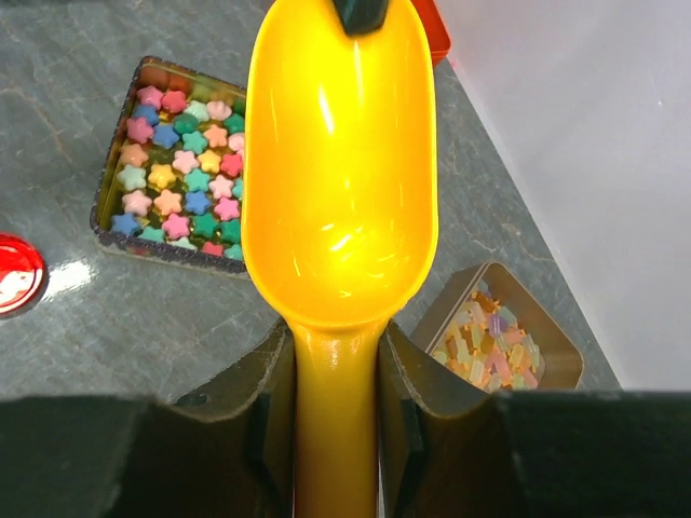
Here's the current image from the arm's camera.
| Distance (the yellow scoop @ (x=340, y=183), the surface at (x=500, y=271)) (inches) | 15.8 |
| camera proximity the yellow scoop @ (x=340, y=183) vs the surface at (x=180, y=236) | yellow scoop @ (x=340, y=183) |
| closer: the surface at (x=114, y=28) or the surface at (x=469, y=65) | surface at (x=114, y=28) |
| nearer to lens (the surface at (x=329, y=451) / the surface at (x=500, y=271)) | surface at (x=329, y=451) |
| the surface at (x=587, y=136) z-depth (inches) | 21.0 |
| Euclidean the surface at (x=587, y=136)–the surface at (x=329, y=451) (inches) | 22.4 |
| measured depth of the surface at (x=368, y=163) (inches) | 5.5 |
